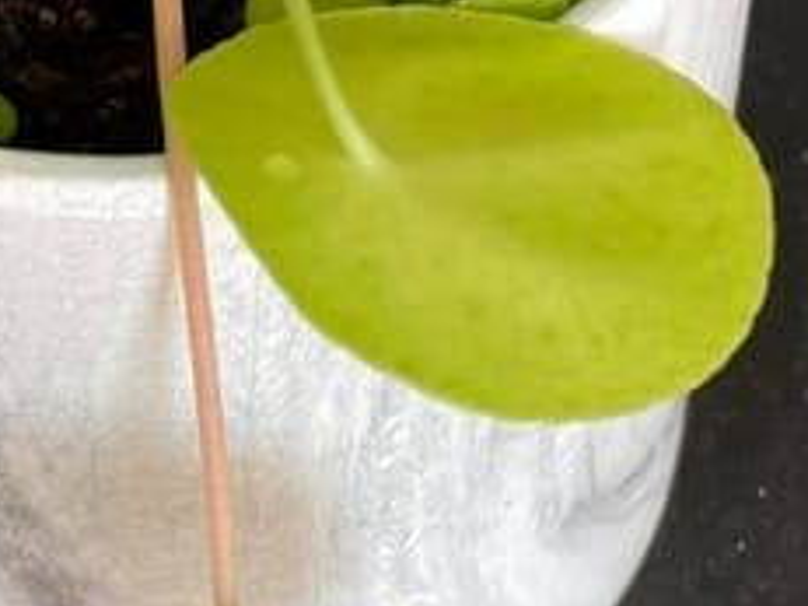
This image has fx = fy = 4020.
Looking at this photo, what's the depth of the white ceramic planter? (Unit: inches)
I'd say 16.5 inches.
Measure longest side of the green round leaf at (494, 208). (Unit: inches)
It comes to about 2.3 inches.
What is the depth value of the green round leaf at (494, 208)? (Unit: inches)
Depth: 15.0 inches.
